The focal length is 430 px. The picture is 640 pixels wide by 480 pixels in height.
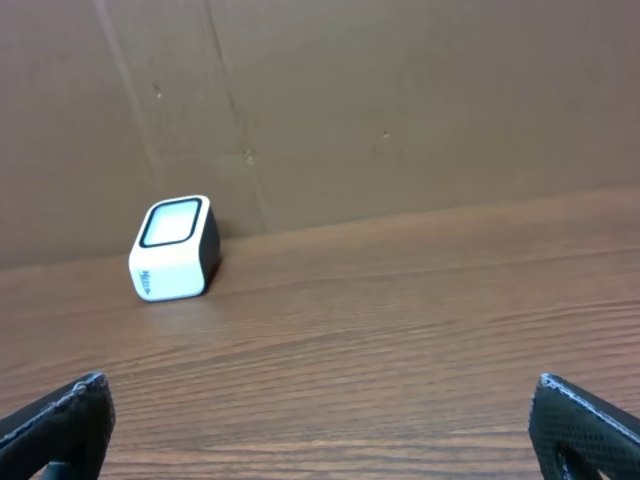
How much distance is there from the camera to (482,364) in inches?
13.39

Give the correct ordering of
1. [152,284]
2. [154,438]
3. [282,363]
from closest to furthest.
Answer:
[154,438] → [282,363] → [152,284]

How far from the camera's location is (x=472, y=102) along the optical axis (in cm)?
55.2

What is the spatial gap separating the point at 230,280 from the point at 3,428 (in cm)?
48.3

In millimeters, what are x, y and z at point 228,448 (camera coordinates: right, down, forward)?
(-67, 152, 315)

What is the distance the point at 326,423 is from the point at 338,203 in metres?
0.367

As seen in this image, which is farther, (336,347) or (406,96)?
(406,96)

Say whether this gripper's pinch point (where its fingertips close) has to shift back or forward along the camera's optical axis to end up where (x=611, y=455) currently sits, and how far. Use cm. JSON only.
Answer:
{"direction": "back", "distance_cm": 2.6}

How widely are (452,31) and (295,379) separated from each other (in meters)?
0.439

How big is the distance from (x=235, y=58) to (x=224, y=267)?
0.274 metres

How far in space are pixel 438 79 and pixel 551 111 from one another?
151 millimetres

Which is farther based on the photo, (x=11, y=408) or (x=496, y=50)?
(x=496, y=50)

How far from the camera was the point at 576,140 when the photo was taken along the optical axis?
560mm

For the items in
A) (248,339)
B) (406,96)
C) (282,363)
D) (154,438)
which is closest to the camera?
(154,438)

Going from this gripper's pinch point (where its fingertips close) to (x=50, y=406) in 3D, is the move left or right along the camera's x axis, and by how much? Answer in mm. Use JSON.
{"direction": "left", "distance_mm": 47}

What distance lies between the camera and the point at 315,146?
59.9 centimetres

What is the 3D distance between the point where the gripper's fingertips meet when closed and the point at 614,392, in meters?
0.292

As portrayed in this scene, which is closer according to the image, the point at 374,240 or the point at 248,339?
the point at 248,339

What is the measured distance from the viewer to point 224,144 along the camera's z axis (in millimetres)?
611

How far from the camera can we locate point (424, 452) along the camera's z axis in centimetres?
28.2

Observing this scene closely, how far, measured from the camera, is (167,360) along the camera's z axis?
0.422 metres

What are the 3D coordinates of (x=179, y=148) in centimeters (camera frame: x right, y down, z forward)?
(-20.3, -13.2, 62.1)

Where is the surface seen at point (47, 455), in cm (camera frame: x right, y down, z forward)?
(-4.7, 3.7, 7.4)

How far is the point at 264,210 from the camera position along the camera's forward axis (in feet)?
2.131

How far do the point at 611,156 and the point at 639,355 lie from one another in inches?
13.64

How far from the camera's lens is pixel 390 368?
356 millimetres

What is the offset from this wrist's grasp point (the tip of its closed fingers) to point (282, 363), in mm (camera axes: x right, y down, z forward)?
(-33, 76, 291)
